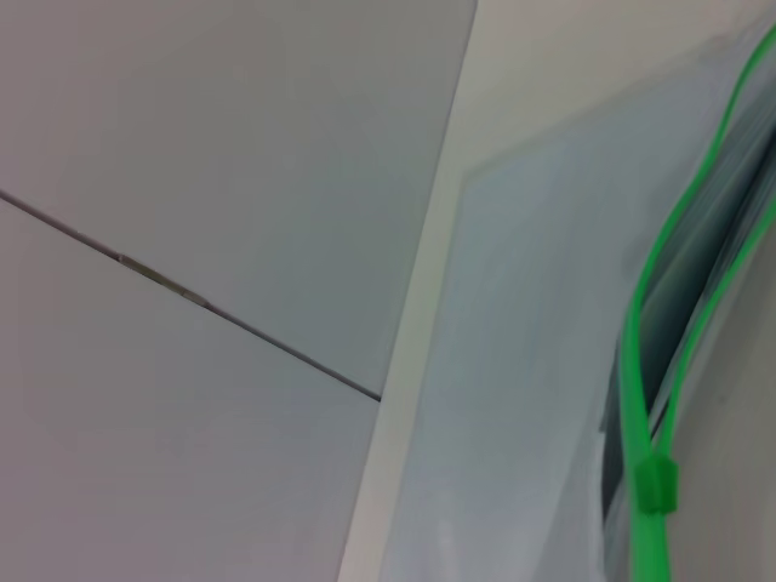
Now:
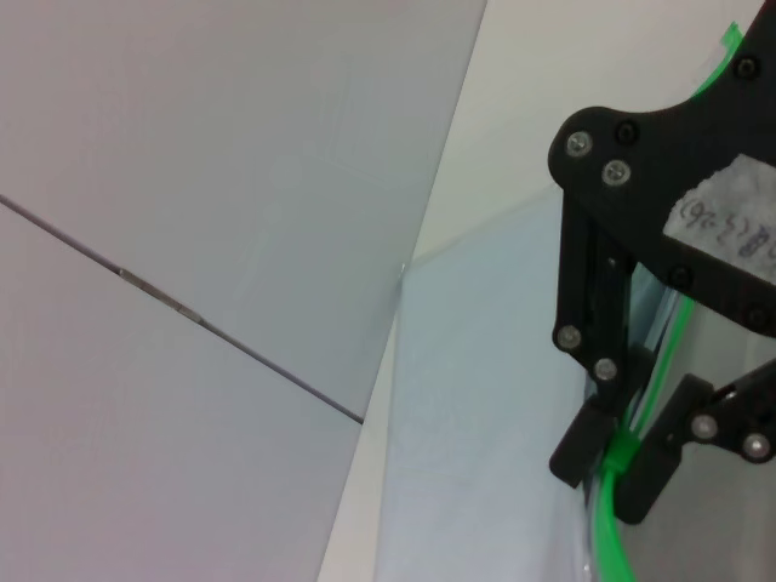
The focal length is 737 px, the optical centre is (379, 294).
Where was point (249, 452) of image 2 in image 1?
[264, 434]
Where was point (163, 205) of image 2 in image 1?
[159, 188]
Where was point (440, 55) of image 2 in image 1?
[438, 21]
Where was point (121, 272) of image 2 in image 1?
[121, 258]
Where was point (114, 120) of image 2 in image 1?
[103, 105]
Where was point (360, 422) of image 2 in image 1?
[378, 399]
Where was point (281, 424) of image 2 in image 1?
[296, 405]
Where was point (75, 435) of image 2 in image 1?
[84, 425]
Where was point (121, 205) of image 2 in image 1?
[116, 190]
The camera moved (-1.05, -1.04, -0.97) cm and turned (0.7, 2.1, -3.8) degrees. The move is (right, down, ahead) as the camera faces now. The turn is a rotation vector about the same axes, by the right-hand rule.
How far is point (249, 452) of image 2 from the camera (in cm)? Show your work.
Same point in image 1: (264, 434)
Lens distortion: small
Without the rotation = (264, 434) rotated by (-0.7, -2.1, 3.8) degrees = (226, 435)
Shift in x = 226 - 249 = -23 px
Pixels from centre = 226 - 379 = -153 px
Depth = (focal length * move right - pixels from centre * move ahead) / shift = (737 * (-1.05) - (-153) * (-0.97)) / (-23) = (-773.85 - 148.41) / (-23) = -922.26 / (-23) = 40.1 cm
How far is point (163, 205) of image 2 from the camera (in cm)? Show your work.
Same point in image 1: (159, 188)
Lens distortion: small
Without the rotation = (159, 188) rotated by (-0.7, -2.1, 3.8) degrees = (137, 181)
Shift in x = 137 - 163 = -26 px
Pixels from centre = 137 - 379 = -242 px
Depth = (focal length * move right - pixels from centre * move ahead) / shift = (737 * (-1.05) - (-242) * (-0.97)) / (-26) = (-773.85 - 234.74) / (-26) = -1008.59 / (-26) = 38.8 cm
